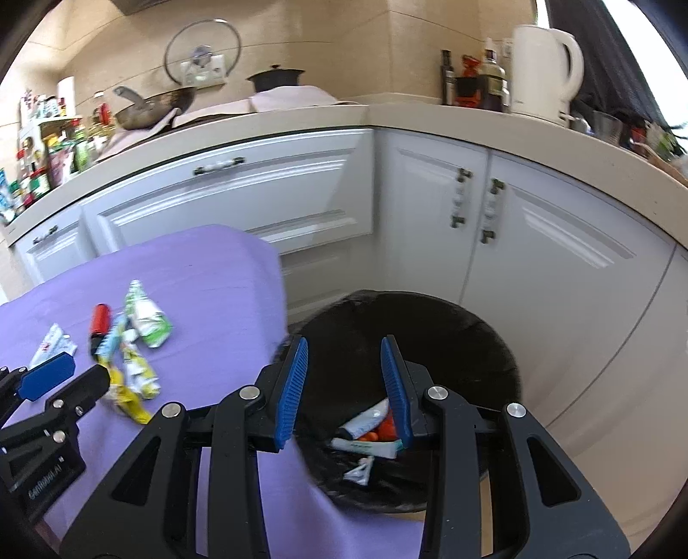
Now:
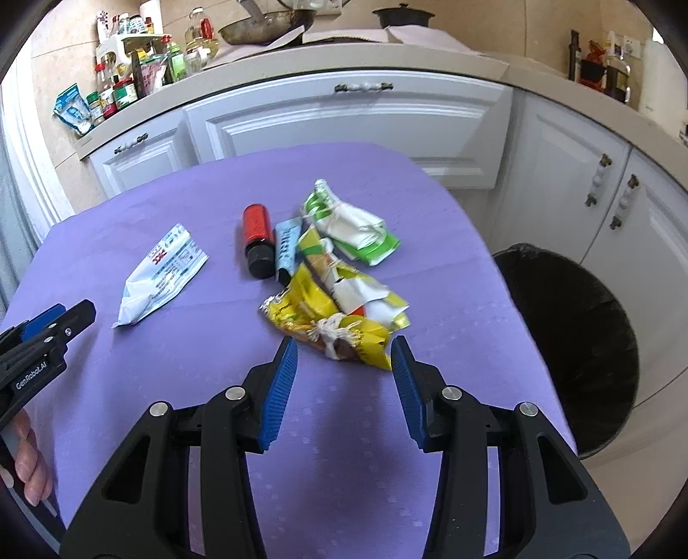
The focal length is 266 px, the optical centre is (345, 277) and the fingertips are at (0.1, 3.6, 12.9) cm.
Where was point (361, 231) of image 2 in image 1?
[144, 322]
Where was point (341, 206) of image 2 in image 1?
[137, 302]
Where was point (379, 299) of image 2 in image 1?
[138, 373]
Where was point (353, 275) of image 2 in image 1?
[134, 357]
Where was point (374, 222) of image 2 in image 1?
[152, 314]
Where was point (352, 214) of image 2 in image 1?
[140, 308]
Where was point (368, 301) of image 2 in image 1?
[132, 376]
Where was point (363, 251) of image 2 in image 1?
[149, 337]
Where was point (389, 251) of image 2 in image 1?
[166, 335]
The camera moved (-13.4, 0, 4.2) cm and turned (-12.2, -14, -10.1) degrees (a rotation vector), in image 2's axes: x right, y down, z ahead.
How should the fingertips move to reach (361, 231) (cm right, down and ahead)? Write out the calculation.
Match in image 1: (144, 322)
Lens distortion: too large to triangulate
Depth ≈ 17.5 cm
Right of the camera = (x − centre x) × depth ÷ focal length = (361 − 345) × 17.5 ÷ 266 = 1.1 cm
Down from the camera = (y − centre y) × depth ÷ focal length = (231 − 277) × 17.5 ÷ 266 = -3.0 cm
Offset = (right, down, depth) − fingertips = (1.1, -3.0, 17.5) − (0.1, 3.6, 12.9) = (1.0, -6.6, 4.6) cm
Between the fingers? no
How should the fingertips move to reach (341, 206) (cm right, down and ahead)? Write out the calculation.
Match in image 1: (137, 302)
Lens distortion: too large to triangulate
Depth ≈ 18.5 cm
Right of the camera ≈ -0.2 cm
Down from the camera ≈ -5.1 cm
Offset = (right, down, depth) − fingertips = (-0.2, -5.1, 18.5) − (0.1, 3.6, 12.9) = (-0.3, -8.7, 5.6) cm
Between the fingers? no
